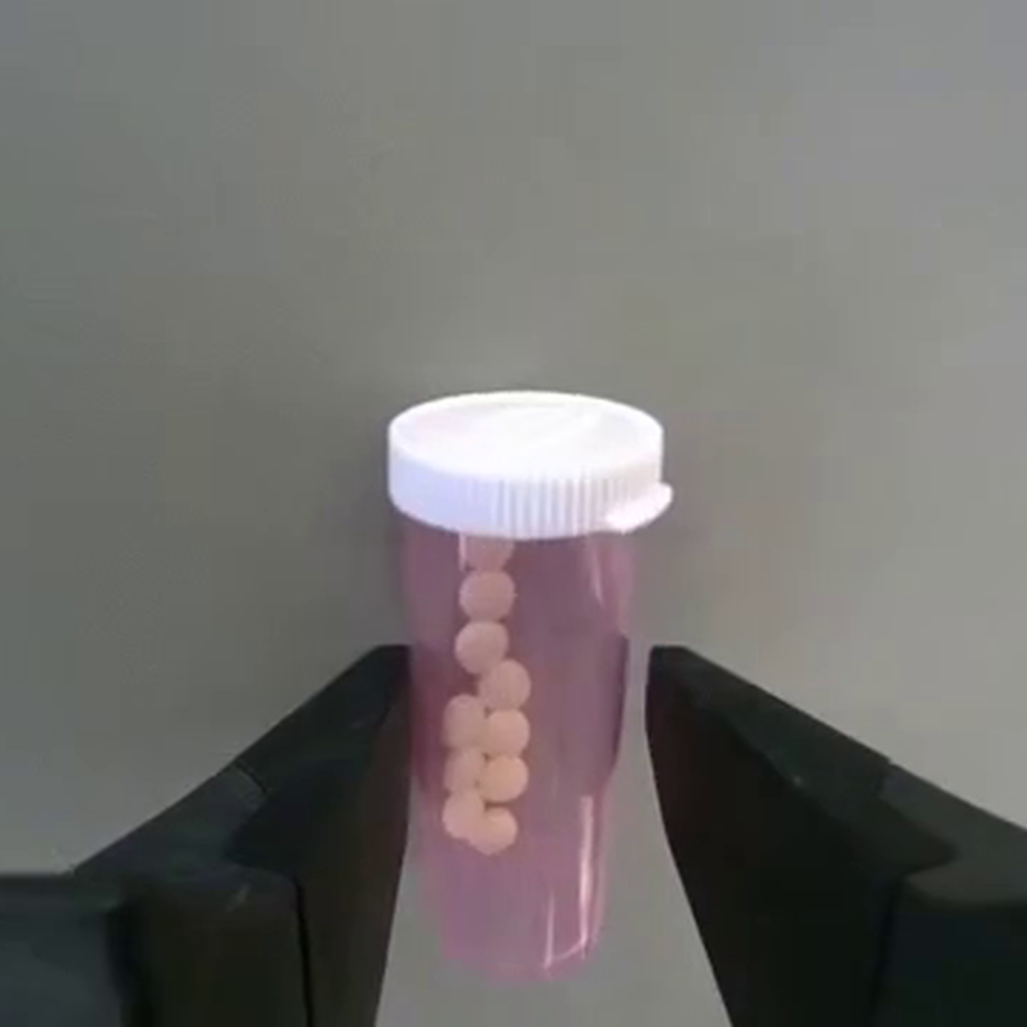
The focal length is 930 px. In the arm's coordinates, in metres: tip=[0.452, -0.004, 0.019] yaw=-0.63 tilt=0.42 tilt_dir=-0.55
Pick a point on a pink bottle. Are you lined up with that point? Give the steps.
Pink bottle: at (512, 726)
Where the gripper would land: (532, 685)
Offset right in the picture ≈ -0.008 m
Offset up in the picture ≈ 0.002 m
Picture right, in the arm's axes = (cos(yaw), sin(yaw)) = (cos(-0.63), sin(-0.63)) = (0.808, -0.589)
Picture up, in the arm's axes = (-sin(yaw), cos(yaw)) = (0.589, 0.808)
Move = offset right * picture right + offset up * picture up = -0.008 * (0.808, -0.589) + 0.002 * (0.589, 0.808) = (-0.005, 0.006) m
Goal = tip + move = (0.452, -0.004) + (-0.005, 0.006) = (0.447, 0.002) m
Distance to move = sqrt((-0.005)^2 + 0.006^2) = 0.008 m
Lined up (within 0.02 m)? 0.008 < 0.02, so yes
